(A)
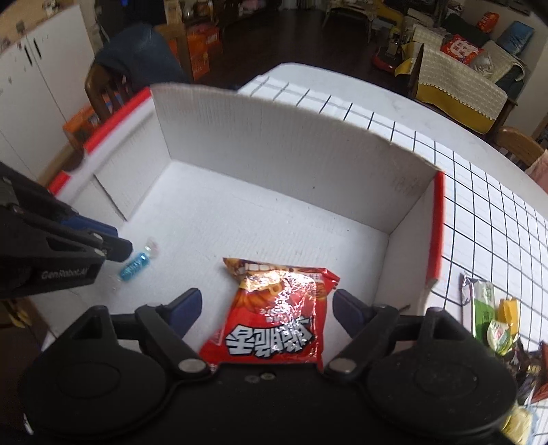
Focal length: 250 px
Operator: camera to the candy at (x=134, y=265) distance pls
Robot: About 22.0 cm from the camera.
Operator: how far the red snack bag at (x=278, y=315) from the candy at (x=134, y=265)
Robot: They're about 14.4 cm apart.
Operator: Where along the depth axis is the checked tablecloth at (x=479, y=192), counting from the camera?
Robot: Close to 29.3 cm.
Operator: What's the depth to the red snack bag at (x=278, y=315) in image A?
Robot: 18.3 cm, roughly.
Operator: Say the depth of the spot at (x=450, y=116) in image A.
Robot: Depth: 135.9 cm.
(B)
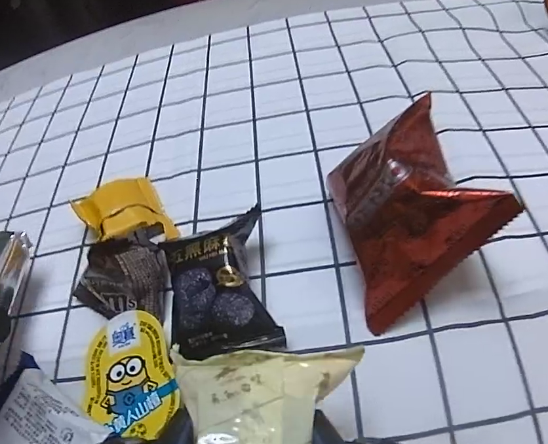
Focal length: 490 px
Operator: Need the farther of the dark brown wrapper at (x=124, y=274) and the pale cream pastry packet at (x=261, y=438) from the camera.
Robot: The dark brown wrapper lies farther out.
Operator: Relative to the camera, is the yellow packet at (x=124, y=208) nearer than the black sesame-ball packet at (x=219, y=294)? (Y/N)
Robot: N
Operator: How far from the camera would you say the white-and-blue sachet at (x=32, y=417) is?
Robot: I'd say 19.2 cm.
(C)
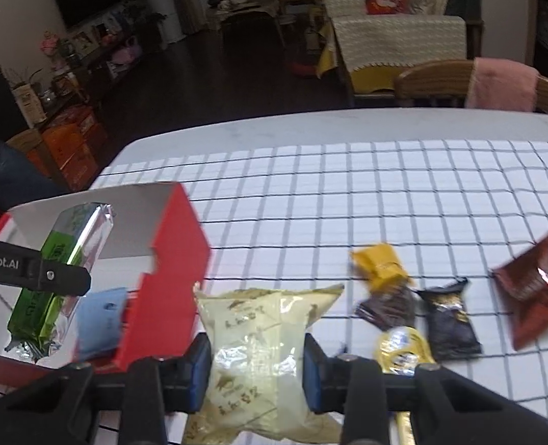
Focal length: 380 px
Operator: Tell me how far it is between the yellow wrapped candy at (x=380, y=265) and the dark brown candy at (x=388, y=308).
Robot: The distance is about 5.5 cm.
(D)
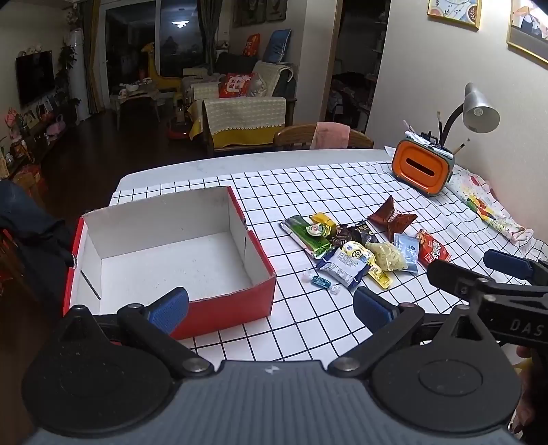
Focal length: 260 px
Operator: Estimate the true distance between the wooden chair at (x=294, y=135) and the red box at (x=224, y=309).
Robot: About 81.7 cm.
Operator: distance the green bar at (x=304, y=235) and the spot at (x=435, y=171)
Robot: That's roughly 48.8 cm.
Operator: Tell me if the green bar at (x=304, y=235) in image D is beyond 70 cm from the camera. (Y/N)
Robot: N
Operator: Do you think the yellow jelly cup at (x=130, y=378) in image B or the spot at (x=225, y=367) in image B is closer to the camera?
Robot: The spot at (x=225, y=367) in image B is nearer the lens.
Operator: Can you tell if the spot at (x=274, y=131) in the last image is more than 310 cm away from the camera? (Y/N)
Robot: N
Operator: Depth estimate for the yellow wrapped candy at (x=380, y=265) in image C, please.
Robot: Roughly 36.3 cm from the viewpoint.
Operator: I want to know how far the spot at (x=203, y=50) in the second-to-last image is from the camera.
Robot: About 366.3 cm from the camera.
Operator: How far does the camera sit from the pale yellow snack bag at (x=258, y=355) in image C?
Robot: Roughly 12.5 cm from the viewpoint.
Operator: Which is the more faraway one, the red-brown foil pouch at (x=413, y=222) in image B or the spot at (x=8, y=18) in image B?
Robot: The spot at (x=8, y=18) in image B, I'd say.
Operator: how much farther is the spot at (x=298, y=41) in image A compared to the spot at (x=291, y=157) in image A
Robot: About 189.4 cm.
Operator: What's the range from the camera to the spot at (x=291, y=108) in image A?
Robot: 18.4 cm, roughly.
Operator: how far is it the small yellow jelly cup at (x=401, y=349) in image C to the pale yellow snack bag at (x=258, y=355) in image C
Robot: About 22.2 cm.
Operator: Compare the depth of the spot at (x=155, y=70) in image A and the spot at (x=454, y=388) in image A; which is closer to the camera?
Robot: The spot at (x=454, y=388) in image A, by the look of it.
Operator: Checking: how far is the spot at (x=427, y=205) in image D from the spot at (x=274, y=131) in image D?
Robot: ~176.0 cm
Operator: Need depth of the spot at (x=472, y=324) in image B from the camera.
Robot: Somewhere near 21.0 cm.
